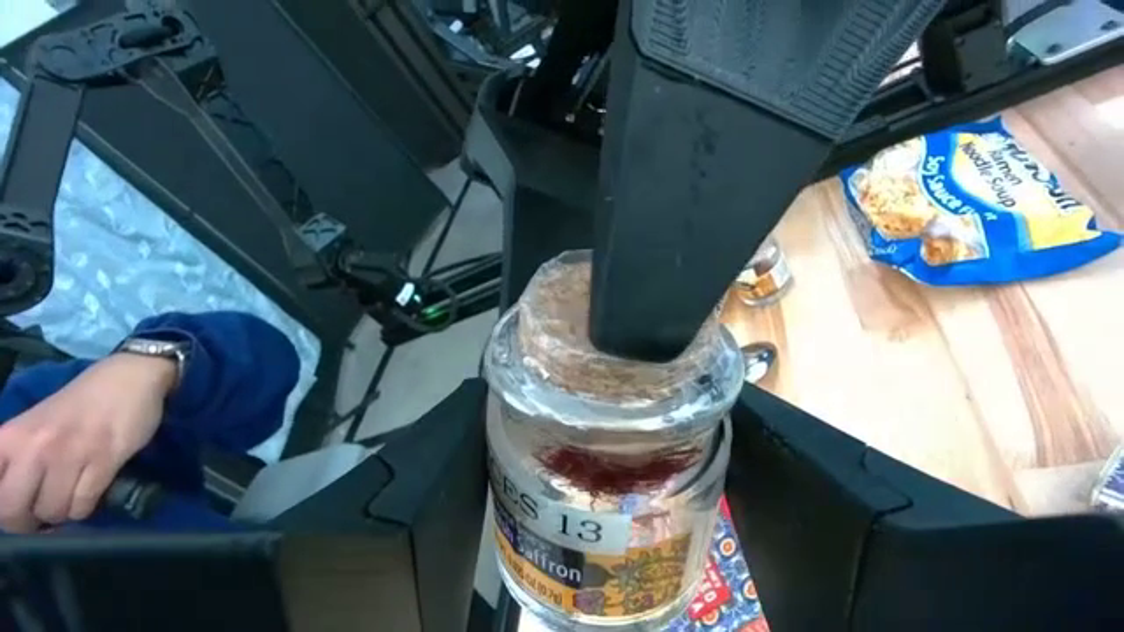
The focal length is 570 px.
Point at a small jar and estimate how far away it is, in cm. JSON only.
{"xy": [606, 423], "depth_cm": 7.3}
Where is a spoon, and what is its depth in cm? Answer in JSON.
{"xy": [759, 351], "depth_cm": 38.5}
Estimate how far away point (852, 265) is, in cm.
39.7
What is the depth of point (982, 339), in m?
0.312
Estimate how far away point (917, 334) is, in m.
0.336
